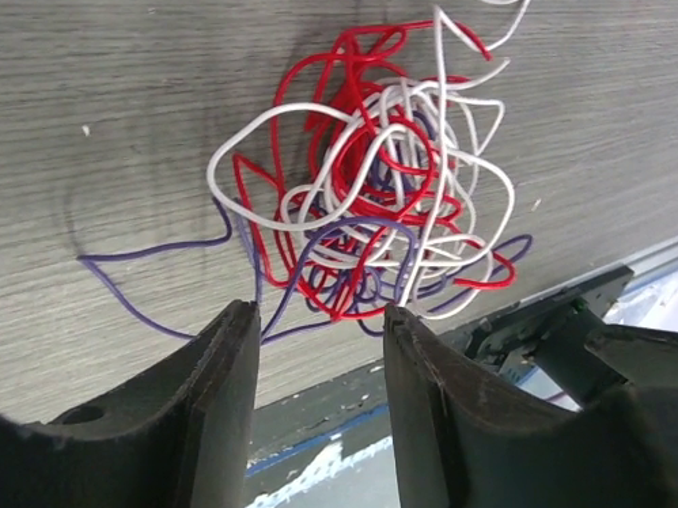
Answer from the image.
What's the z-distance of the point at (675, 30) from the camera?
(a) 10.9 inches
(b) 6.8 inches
a
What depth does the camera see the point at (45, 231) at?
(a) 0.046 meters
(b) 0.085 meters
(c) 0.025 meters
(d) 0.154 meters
d
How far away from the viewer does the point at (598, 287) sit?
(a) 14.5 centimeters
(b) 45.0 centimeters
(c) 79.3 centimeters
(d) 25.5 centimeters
b
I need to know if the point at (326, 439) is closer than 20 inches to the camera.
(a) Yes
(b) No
a
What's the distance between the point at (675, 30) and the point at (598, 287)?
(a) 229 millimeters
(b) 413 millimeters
a
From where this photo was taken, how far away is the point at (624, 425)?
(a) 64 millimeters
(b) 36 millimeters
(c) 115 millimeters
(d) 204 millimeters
b
